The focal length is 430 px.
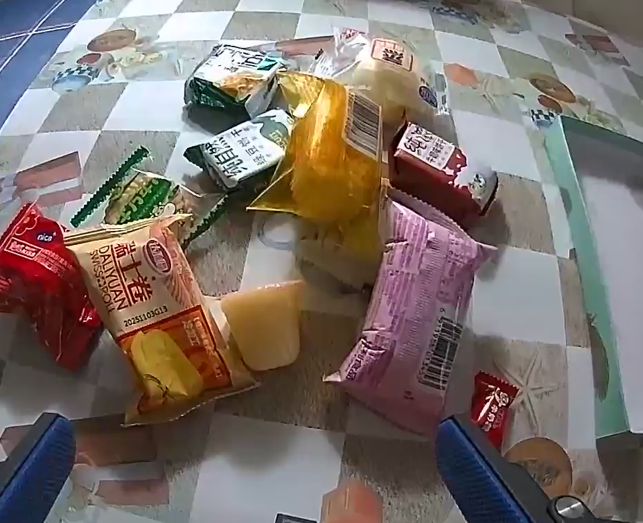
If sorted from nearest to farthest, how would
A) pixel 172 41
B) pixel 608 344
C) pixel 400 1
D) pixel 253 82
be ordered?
1. pixel 608 344
2. pixel 253 82
3. pixel 172 41
4. pixel 400 1

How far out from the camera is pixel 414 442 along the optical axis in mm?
200

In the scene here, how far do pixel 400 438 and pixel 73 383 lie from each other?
178 millimetres

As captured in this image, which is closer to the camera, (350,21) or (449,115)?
(449,115)

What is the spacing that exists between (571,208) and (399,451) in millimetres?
203

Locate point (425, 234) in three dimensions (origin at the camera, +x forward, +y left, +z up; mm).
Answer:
(200, -50, 13)

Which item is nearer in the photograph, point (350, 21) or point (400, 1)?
point (350, 21)

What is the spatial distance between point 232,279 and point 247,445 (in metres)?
0.09

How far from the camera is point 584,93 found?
358 mm

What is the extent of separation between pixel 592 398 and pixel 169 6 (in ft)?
1.70

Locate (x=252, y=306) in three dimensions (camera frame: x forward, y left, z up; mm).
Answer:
(192, 31, -21)

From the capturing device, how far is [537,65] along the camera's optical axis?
14.55 inches

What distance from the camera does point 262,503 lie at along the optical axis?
0.18 m

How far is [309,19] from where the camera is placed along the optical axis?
0.37 meters

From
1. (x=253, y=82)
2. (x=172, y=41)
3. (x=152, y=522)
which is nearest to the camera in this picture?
(x=152, y=522)

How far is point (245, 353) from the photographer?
19.6 centimetres

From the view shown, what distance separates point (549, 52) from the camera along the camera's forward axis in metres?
0.39

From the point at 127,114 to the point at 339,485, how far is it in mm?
300

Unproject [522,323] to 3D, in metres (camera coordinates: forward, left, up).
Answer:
(0.235, -0.122, -0.034)

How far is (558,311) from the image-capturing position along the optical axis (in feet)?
0.79

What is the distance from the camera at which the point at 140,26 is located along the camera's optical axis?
36.6cm

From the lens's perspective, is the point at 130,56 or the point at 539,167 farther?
the point at 130,56

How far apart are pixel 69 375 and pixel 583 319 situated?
31.6cm
